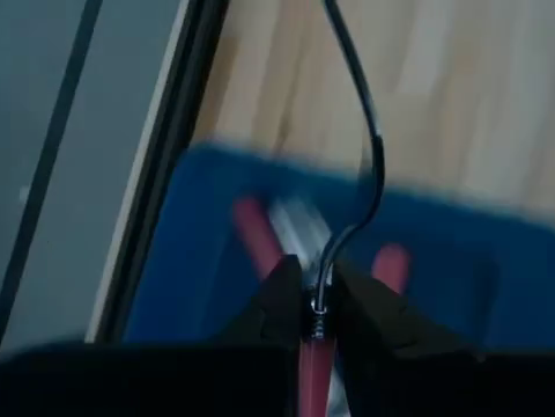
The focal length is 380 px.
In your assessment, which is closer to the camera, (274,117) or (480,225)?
(480,225)

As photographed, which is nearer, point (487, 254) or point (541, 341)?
point (541, 341)

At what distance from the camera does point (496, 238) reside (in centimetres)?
16.8

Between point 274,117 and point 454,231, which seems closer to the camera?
point 454,231

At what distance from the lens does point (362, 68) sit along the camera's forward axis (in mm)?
240

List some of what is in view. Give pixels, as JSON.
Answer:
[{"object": "red-handled fork", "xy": [313, 361]}]

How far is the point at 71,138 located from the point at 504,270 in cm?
133.8

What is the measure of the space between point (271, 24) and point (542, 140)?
0.627 feet

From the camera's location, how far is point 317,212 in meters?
0.232

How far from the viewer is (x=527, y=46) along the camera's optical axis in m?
0.220

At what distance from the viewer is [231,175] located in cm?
22.1

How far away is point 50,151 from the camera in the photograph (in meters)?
1.300

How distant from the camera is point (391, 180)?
0.228 meters

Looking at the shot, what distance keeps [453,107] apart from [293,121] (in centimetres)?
10.1

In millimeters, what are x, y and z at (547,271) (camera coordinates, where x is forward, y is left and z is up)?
(158, -118, -28)

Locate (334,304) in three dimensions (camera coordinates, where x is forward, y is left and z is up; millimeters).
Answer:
(94, -15, -24)

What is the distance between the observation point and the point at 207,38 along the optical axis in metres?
0.265

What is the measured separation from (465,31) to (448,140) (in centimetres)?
7.2
